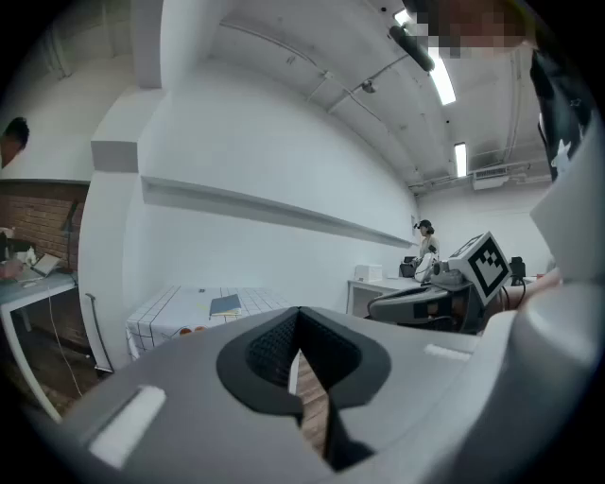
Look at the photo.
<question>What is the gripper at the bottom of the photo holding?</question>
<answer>Nothing</answer>
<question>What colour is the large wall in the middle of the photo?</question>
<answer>White</answer>
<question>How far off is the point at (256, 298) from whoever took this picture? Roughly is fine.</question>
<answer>87 cm</answer>
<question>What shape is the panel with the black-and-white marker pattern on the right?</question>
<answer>Square</answer>
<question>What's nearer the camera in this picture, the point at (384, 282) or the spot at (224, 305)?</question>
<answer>The spot at (224, 305)</answer>
